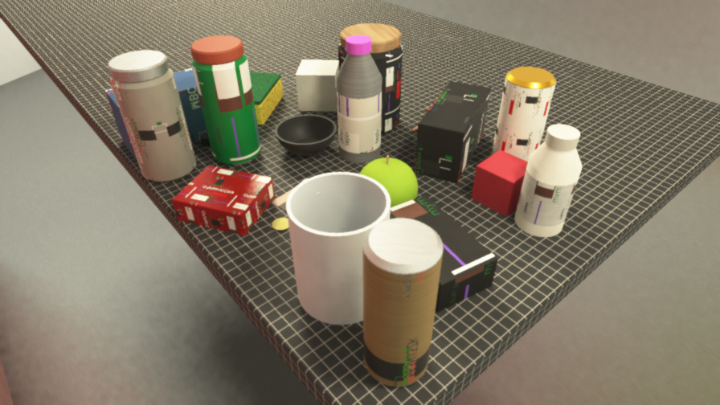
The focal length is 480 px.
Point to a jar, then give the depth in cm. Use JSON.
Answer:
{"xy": [227, 99], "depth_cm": 56.9}

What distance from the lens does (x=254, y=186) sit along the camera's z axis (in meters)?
0.543

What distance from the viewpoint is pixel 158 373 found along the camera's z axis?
121.6 centimetres

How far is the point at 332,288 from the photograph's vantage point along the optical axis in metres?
0.397

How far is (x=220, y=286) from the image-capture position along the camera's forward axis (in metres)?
1.447

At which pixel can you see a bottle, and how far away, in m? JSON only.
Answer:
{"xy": [550, 182], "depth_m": 0.473}

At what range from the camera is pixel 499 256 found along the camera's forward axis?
1.613 feet

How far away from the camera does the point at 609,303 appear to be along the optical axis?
4.529ft

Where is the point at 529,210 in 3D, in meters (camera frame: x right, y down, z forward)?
(0.178, 0.008, 0.505)

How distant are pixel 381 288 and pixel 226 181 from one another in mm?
304

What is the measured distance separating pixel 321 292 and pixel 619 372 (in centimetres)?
111.2

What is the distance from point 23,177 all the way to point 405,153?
1895 mm

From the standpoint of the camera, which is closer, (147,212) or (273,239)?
(273,239)

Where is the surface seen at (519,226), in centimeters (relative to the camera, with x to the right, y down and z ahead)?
(17.5, 2.6, 52.6)

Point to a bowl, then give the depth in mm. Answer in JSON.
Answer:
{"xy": [305, 134], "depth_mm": 680}

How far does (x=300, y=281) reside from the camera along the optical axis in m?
0.419

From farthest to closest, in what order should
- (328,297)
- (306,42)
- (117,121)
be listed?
(306,42) → (117,121) → (328,297)

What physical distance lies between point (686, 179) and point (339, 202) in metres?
0.469

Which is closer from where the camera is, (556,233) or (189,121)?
(556,233)

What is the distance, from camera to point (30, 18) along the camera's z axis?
3.767 ft
